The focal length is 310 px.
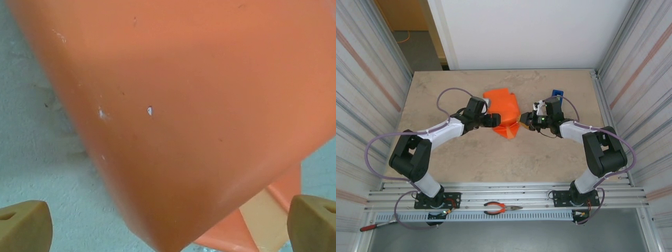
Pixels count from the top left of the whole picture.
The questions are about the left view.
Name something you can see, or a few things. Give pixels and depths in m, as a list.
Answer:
- paper (183,55): 0.119 m

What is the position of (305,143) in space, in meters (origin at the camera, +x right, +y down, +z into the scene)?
(0.062, 0.007, 0.139)

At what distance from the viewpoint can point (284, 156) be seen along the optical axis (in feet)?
0.439

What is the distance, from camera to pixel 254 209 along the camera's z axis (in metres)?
0.203

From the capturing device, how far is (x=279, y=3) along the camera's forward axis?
0.454 feet

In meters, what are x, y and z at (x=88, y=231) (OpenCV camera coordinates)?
(-0.043, 0.057, 0.169)

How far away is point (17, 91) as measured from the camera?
0.538 ft

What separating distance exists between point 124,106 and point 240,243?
0.130 meters

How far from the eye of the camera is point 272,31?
0.443 ft

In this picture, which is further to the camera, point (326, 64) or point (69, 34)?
point (326, 64)

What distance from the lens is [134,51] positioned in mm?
113

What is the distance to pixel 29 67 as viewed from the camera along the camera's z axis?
0.549 ft

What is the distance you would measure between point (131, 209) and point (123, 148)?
0.086ft

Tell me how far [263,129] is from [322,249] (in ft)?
0.189

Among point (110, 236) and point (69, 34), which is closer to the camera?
point (69, 34)

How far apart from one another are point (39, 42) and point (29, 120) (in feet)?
0.200

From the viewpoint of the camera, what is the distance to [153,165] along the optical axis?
11.1 cm

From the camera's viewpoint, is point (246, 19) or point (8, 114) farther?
point (8, 114)
